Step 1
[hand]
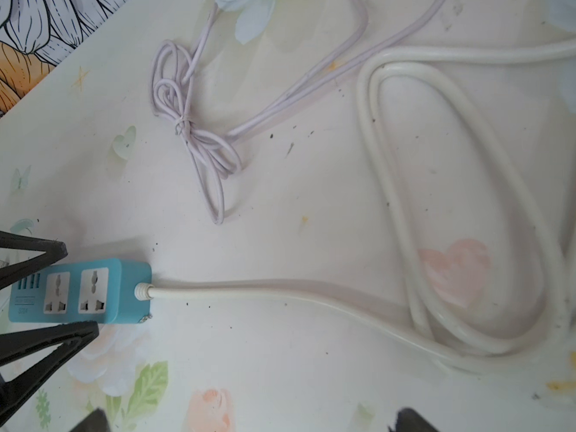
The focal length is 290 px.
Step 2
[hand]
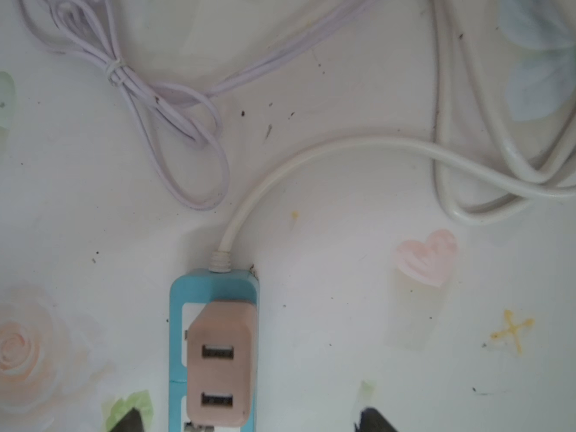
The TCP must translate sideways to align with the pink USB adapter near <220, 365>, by 1.3 centimetres to the left.
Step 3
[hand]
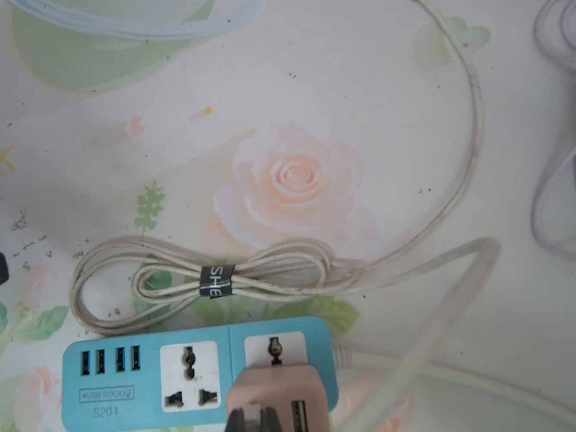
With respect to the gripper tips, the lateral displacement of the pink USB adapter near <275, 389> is 0.9 centimetres to the right.
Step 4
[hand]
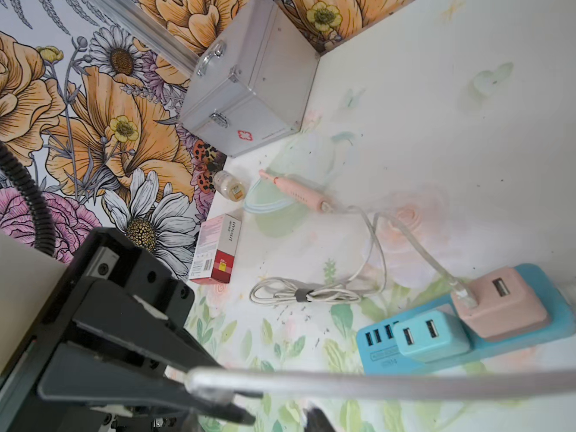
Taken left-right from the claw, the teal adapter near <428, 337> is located 13.2 centimetres to the right.
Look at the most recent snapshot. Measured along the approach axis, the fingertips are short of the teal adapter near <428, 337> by 10.9 centimetres.
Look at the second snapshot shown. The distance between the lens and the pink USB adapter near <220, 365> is 11.7 centimetres.
